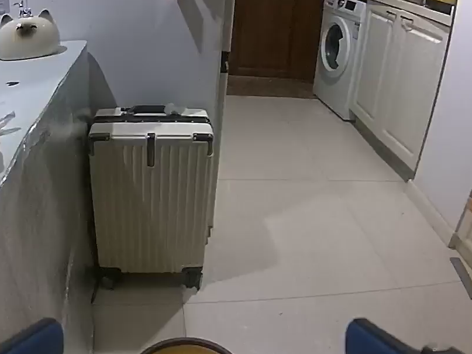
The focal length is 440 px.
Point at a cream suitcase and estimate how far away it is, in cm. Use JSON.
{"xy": [151, 189], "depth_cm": 124.1}
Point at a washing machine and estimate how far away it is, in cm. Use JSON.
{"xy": [339, 52], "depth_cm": 275.5}
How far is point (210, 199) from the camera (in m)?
1.419
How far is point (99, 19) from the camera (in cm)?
116.3
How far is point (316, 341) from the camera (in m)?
1.283
